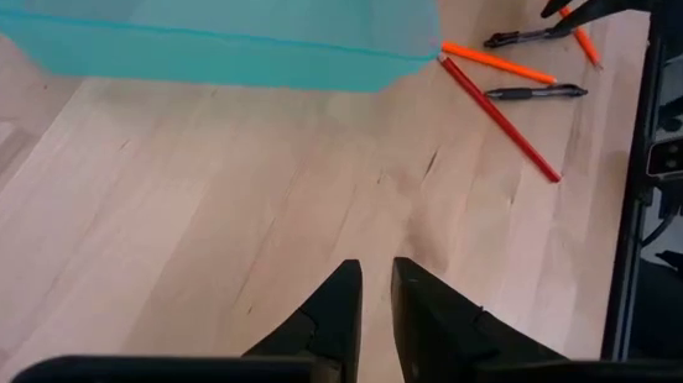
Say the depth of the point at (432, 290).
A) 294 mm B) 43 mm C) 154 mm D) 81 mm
D
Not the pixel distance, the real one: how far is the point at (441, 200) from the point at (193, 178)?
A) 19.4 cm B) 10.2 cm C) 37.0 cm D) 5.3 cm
A
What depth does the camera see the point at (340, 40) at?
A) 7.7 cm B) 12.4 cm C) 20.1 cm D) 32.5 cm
D
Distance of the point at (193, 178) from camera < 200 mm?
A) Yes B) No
B
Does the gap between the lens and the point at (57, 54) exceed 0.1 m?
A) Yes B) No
A
